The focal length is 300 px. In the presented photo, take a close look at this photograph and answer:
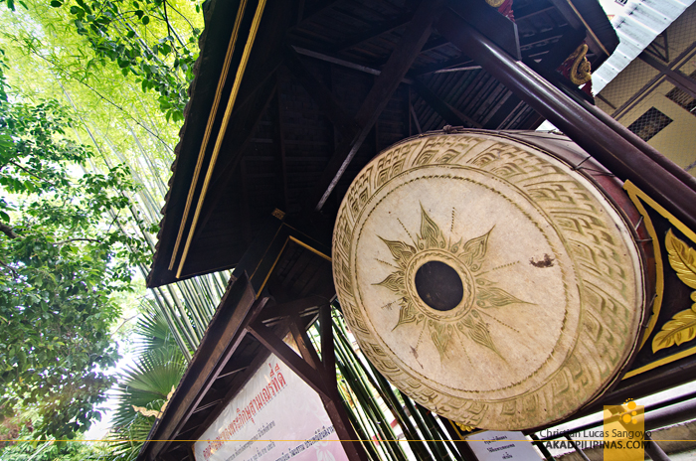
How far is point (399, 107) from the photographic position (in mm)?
2322

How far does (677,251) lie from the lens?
76 cm

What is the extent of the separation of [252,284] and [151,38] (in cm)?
493

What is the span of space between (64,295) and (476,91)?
4.50 meters

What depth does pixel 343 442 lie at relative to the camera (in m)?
1.86

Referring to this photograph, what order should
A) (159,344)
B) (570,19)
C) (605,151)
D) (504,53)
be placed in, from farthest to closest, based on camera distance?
(159,344) > (570,19) > (504,53) > (605,151)

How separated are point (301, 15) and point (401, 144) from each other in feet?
2.94

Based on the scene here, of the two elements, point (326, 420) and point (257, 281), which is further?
point (326, 420)

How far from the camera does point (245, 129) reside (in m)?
1.69

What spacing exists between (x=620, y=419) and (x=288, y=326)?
199 centimetres

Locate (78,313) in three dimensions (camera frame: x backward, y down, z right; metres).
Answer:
(-3.30, 0.93, -3.01)

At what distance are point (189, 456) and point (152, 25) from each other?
6478 millimetres

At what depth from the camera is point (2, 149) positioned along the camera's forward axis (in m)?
2.93

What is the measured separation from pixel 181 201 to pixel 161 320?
488 centimetres

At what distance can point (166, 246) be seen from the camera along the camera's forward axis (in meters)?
2.11

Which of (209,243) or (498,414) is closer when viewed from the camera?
(498,414)

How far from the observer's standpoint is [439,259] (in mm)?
1136

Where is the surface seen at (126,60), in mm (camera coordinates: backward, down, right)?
(-2697, -1555, -2018)

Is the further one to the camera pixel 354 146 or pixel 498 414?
pixel 354 146

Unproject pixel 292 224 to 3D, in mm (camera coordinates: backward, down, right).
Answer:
(-2055, -45, -383)

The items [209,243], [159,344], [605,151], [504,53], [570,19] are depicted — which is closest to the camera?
[605,151]

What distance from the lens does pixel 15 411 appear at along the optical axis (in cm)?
315

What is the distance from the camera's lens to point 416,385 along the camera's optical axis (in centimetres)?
133
